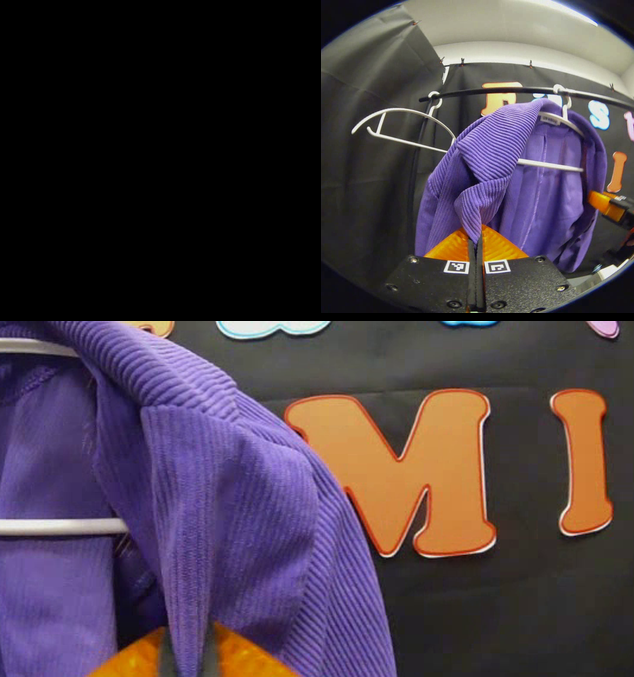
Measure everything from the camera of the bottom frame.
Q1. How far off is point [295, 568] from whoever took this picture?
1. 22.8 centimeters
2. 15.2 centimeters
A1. 2. 15.2 centimeters

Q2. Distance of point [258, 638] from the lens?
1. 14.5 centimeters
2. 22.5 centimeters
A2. 1. 14.5 centimeters

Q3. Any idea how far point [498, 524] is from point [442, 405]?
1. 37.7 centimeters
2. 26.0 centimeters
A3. 2. 26.0 centimeters

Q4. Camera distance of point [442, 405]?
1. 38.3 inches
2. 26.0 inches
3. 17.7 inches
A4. 2. 26.0 inches

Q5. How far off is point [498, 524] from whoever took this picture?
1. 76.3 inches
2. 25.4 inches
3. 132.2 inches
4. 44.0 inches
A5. 2. 25.4 inches

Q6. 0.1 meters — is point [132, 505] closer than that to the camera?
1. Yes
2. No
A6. 2. No

